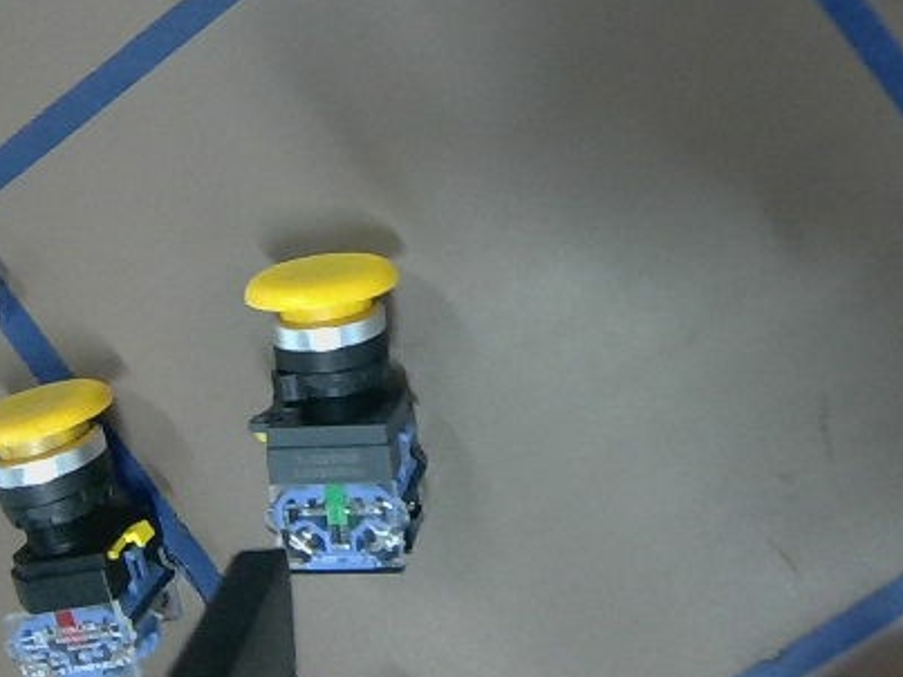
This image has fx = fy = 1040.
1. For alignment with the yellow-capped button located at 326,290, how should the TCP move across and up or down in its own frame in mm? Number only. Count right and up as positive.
-61, +23
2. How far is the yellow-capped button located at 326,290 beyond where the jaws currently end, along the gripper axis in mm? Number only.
97
